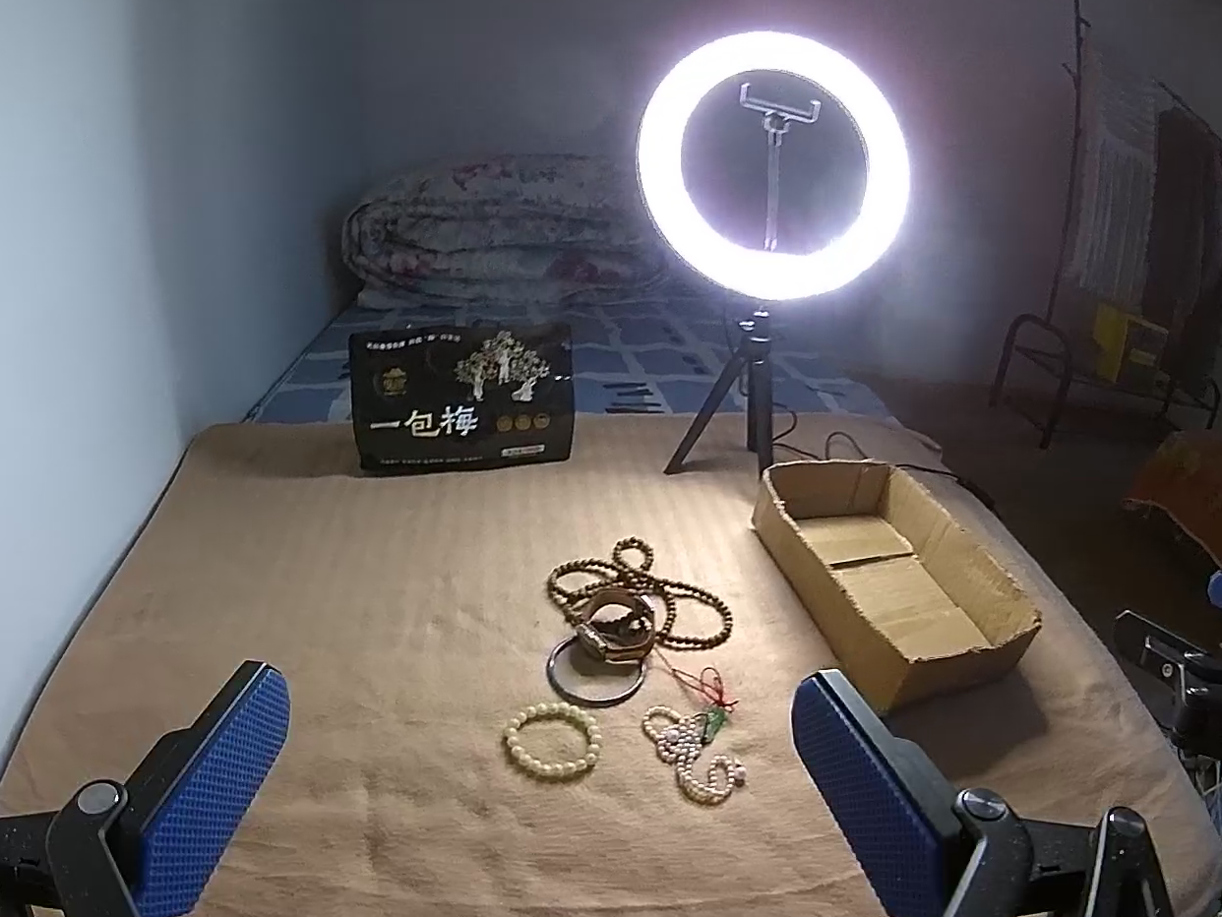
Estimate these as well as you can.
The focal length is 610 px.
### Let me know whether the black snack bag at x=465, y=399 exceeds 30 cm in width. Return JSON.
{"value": false}

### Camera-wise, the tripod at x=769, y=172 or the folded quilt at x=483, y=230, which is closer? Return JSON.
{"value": "tripod"}

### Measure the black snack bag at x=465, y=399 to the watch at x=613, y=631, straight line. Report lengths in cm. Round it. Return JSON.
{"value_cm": 30}

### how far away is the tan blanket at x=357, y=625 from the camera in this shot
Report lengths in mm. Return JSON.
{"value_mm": 450}

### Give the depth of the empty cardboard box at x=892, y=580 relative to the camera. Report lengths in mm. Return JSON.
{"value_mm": 483}

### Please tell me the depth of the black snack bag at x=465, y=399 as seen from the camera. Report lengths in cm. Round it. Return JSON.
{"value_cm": 62}

